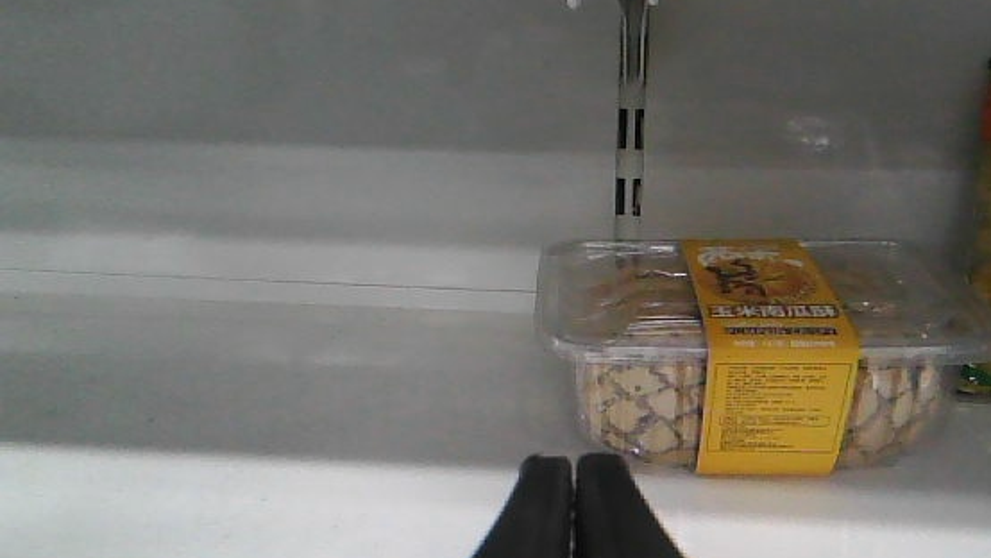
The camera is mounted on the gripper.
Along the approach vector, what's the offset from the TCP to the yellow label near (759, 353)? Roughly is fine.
29 centimeters

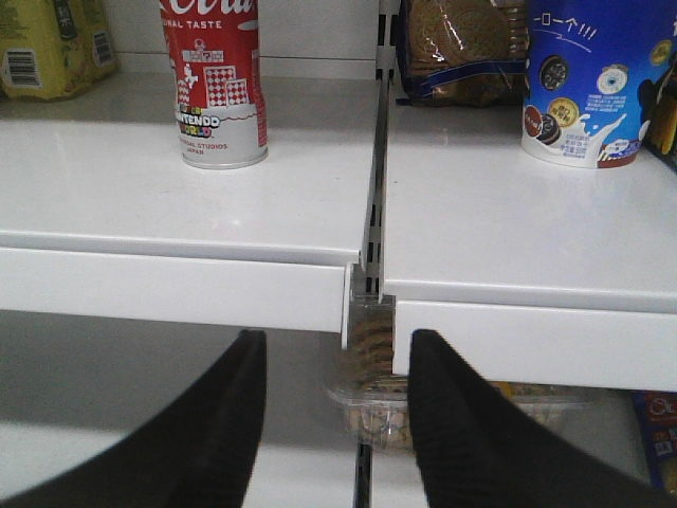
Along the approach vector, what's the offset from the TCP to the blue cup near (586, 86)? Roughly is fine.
19 centimeters

